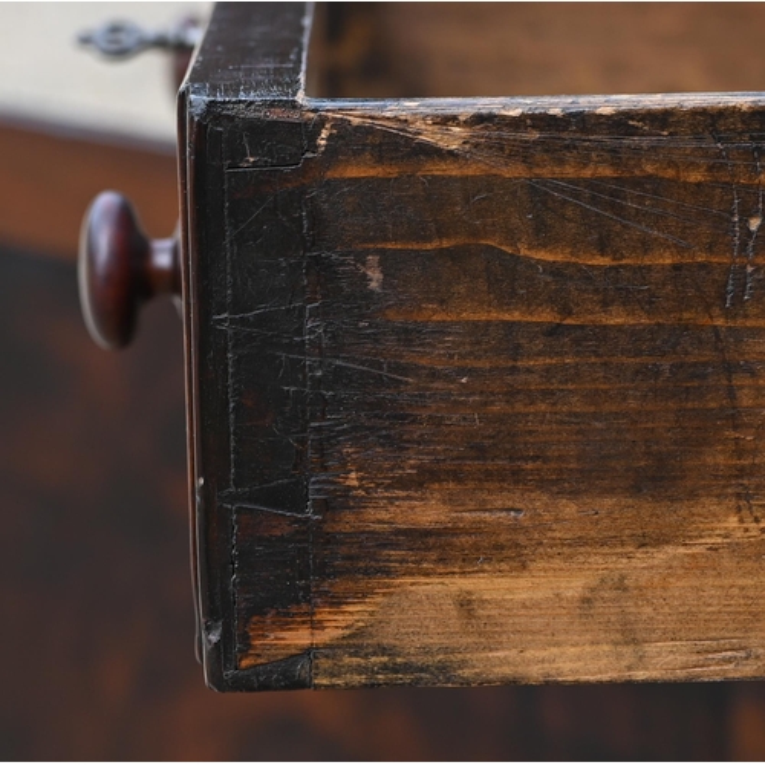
Guess the length of the drawer pull knob at [121, 270]. In millimeters, please.
38 millimeters

Please estimate how far the drawer pull knob at [121, 270] lies from the metal hardware at [139, 39]. In millimeters, please.
161 millimeters

Need the farther of the drawer pull knob at [121, 270] and the metal hardware at [139, 39] from the camera.
the metal hardware

